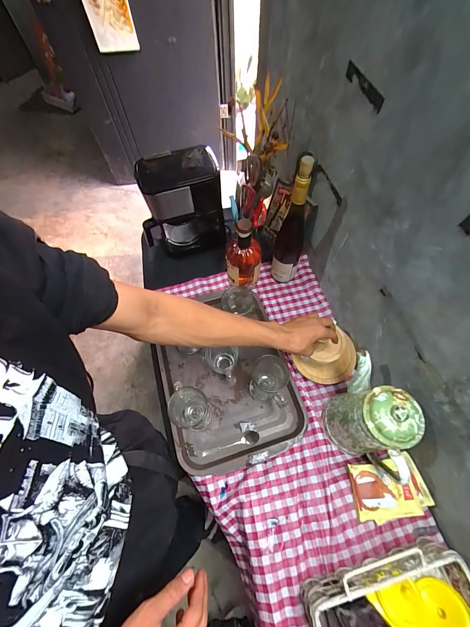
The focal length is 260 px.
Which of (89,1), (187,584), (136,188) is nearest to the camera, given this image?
(187,584)

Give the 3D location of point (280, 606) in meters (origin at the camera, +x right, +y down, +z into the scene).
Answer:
(0.076, 0.490, 0.437)

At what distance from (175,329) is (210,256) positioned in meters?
0.479

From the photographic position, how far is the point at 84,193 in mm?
1701

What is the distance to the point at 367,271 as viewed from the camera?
0.532 m

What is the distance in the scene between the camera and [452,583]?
0.439 metres

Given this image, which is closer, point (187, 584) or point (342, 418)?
point (187, 584)

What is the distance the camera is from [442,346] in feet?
1.282

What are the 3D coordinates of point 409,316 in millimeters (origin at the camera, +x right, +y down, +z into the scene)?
(298, 5, 448)

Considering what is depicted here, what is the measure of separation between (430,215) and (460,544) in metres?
0.548

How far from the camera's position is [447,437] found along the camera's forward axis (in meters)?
0.423

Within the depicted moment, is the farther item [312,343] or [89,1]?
[89,1]

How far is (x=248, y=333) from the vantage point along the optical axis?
423 mm

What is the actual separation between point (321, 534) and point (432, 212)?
1.887ft

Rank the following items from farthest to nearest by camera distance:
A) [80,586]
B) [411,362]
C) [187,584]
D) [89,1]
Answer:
[89,1], [411,362], [187,584], [80,586]

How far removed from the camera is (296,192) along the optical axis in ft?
1.696

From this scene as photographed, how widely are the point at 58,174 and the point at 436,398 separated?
2306mm

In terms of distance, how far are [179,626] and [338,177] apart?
0.723 m

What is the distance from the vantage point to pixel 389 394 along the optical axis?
0.439 m

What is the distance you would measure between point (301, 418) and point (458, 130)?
55.2cm

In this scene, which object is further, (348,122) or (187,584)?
(348,122)

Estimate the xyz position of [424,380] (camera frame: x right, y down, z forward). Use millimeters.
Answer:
(324, 113, 446)

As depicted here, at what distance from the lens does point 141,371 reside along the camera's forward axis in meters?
1.332
